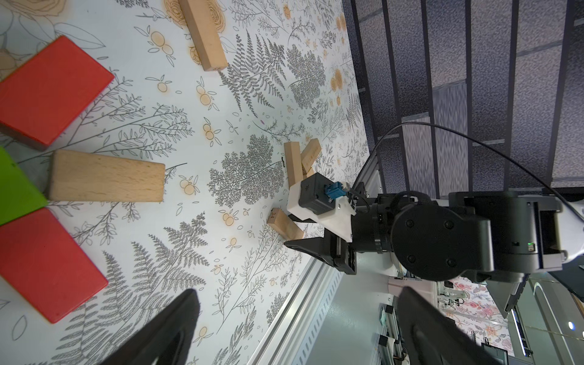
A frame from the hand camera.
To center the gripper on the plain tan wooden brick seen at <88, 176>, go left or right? left
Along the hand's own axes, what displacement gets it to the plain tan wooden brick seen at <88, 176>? left by 0.131 m; up by 0.032 m; forward by 0.055 m
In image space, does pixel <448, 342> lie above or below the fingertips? below
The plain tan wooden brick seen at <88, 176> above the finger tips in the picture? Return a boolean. true
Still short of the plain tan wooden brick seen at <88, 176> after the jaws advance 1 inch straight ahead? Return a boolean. true
